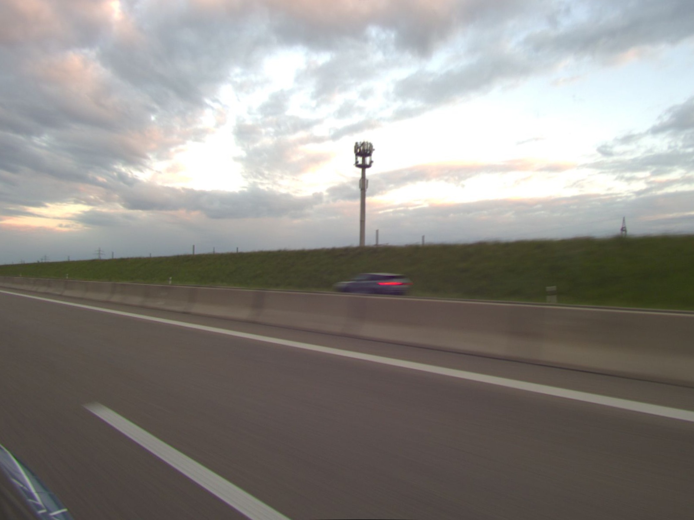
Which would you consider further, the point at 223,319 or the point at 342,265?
the point at 342,265

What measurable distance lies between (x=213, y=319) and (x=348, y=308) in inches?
194

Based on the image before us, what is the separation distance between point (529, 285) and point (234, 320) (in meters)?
21.9

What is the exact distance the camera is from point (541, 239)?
3240cm

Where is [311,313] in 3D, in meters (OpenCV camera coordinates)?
(-0.79, 1.15, 9.70)

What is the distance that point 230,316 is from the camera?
11.8 meters

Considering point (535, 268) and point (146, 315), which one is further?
point (535, 268)

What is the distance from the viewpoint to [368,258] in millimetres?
42184

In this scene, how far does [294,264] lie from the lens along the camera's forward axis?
4860 cm

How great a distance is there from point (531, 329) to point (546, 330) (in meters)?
0.22

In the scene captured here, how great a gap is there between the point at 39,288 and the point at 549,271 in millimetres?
32043

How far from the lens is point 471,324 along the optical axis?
6961 millimetres

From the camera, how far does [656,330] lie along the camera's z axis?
17.1ft

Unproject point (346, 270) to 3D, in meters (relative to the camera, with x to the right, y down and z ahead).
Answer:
(0.01, 0.99, 41.49)

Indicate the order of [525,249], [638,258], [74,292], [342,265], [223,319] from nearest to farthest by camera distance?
[223,319]
[74,292]
[638,258]
[525,249]
[342,265]

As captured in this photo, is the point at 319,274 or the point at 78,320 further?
the point at 319,274

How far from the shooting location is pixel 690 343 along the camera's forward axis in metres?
4.98

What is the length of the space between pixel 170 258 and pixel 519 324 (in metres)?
79.2

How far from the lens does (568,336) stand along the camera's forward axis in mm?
5877

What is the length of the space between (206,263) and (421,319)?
199 ft

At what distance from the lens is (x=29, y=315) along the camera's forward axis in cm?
1458

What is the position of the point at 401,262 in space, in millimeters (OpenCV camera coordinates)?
(4861, 236, 38559)

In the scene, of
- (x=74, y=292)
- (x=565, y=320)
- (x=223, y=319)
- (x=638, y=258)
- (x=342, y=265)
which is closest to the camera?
(x=565, y=320)
